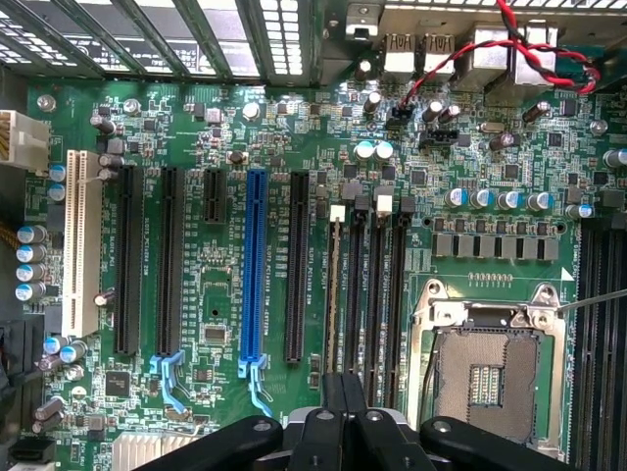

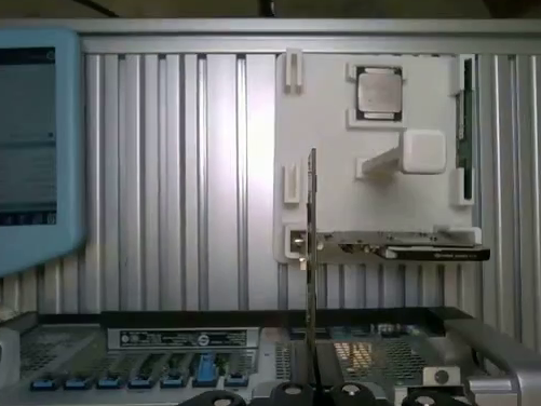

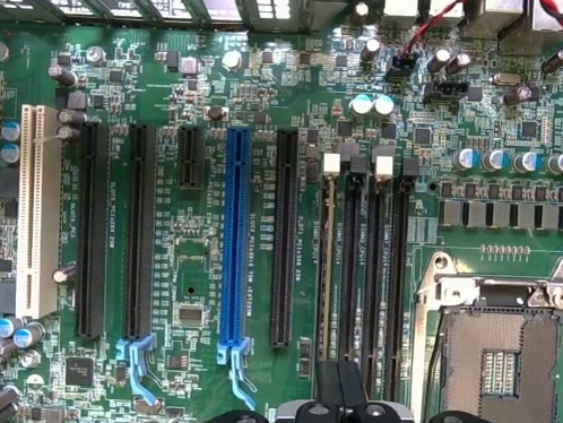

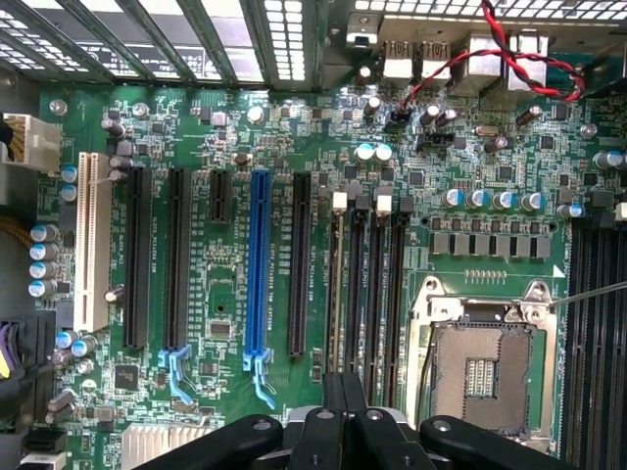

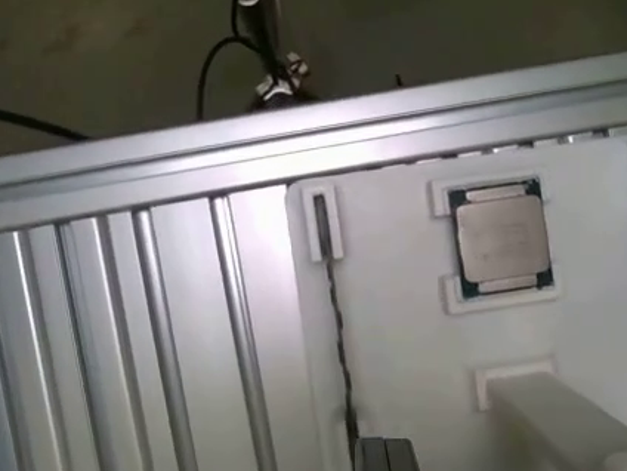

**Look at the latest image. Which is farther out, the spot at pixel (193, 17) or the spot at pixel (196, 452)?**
The spot at pixel (193, 17)

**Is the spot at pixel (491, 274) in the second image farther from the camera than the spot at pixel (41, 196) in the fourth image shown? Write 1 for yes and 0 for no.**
1

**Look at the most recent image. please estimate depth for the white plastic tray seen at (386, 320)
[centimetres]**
28.7cm

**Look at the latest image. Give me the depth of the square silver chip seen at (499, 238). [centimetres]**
27.3cm

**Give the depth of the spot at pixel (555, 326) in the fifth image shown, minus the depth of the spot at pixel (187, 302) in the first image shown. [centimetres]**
9.4cm

